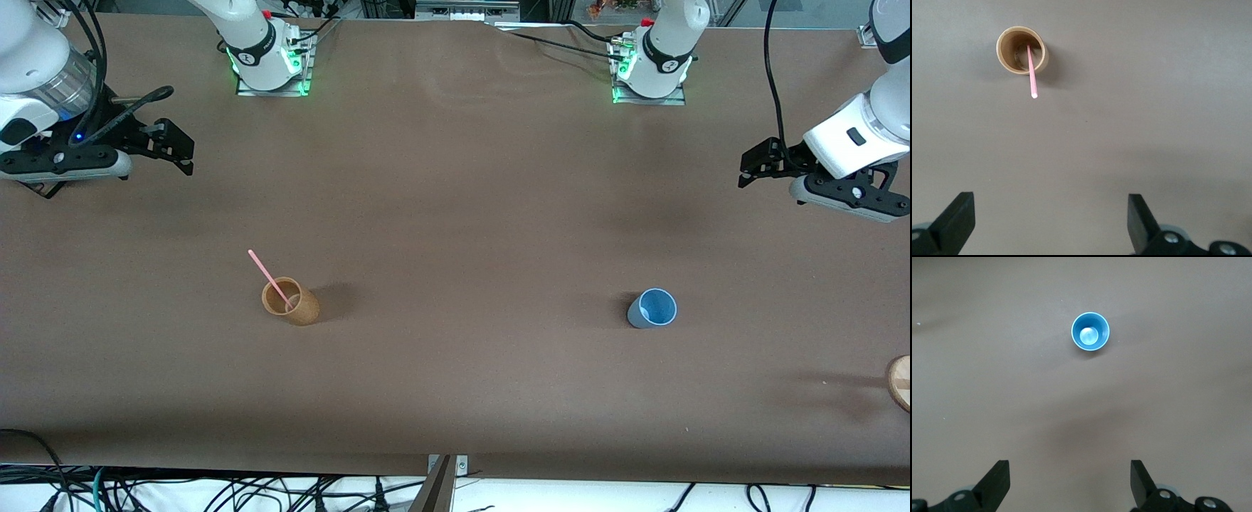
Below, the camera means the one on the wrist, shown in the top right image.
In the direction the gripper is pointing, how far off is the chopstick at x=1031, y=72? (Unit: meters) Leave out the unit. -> 0.268
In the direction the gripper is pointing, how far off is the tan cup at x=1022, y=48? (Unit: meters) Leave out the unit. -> 0.397
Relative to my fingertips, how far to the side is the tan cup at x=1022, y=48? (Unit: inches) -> 3.4 to the left
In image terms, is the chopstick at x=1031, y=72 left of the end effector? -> Yes
